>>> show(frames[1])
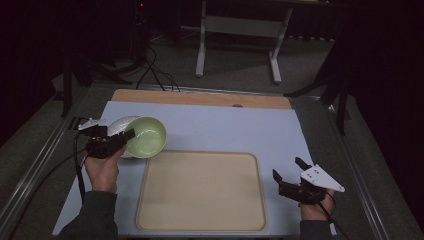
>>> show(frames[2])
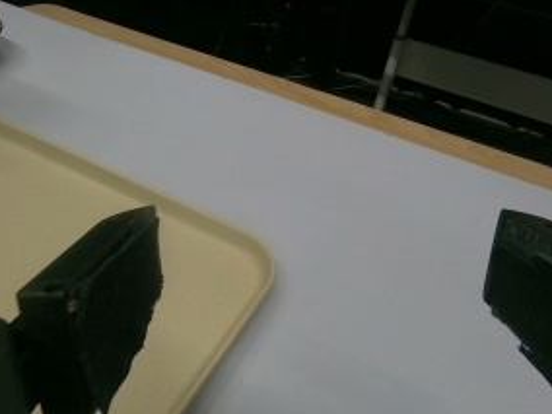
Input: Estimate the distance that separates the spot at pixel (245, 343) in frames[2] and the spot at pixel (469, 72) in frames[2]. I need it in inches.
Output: The distance is about 63.0 inches.
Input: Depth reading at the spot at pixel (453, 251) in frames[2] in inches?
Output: That's 11.9 inches.
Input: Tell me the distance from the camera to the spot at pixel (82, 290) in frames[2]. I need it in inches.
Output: Around 2.6 inches.
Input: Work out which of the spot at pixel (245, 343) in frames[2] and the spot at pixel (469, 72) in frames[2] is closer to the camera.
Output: The spot at pixel (245, 343) in frames[2], I think.
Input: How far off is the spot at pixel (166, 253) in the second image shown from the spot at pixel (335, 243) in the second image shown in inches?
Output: Looks like 4.5 inches.
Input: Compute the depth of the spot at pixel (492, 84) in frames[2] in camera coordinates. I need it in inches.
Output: Its depth is about 59.6 inches.
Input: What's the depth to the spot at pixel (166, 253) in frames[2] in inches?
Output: Maybe 10.3 inches.
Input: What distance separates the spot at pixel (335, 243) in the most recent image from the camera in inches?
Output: Depth: 11.5 inches.
